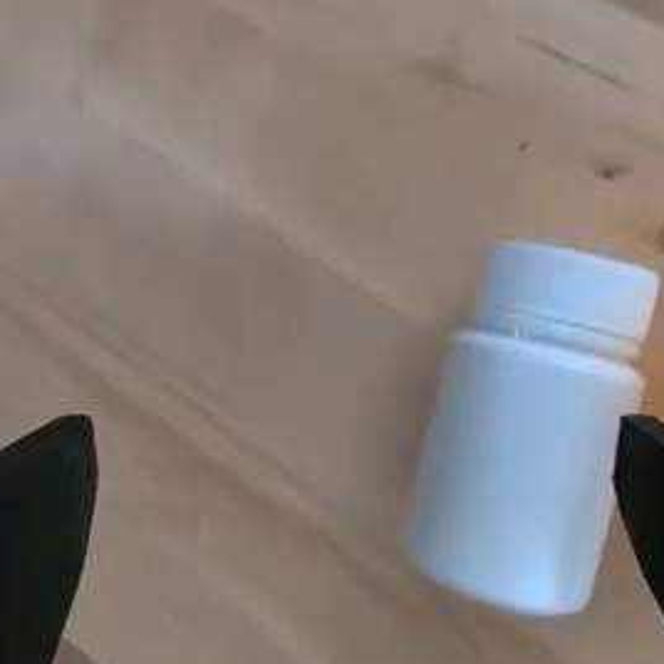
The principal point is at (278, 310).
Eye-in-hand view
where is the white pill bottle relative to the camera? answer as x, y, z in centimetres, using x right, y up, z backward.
[4.7, -1.6, -15.3]
